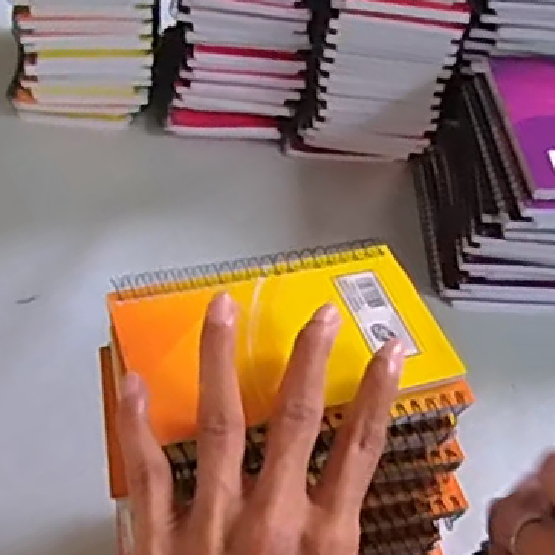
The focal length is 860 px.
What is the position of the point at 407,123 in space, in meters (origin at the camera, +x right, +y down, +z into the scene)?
(0.094, -0.112, 0.627)

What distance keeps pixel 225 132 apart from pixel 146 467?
405 millimetres

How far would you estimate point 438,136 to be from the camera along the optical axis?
637 millimetres

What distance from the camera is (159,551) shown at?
28.7cm

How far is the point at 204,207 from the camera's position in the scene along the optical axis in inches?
24.14

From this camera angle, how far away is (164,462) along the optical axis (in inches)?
11.88

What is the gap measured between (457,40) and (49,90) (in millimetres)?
296

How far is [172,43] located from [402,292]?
32.3 centimetres

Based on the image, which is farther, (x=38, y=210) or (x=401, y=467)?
(x=38, y=210)

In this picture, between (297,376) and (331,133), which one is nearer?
(297,376)

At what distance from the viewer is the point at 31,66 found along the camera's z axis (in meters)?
0.62

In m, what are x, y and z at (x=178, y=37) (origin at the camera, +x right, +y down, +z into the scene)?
(-0.070, -0.169, 0.612)

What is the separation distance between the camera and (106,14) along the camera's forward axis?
0.59 metres

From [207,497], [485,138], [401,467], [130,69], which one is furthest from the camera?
[130,69]

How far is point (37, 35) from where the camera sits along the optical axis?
1.972 ft

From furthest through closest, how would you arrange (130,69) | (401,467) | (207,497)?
(130,69) > (401,467) > (207,497)

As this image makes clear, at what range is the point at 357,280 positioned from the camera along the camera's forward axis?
0.38m

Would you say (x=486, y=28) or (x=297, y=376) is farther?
(x=486, y=28)

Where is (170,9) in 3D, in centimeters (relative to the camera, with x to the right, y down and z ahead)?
(-7.4, -18.5, 59.9)

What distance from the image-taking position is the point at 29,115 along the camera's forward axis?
25.56 inches

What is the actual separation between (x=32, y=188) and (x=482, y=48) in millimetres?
328

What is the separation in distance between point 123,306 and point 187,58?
316mm
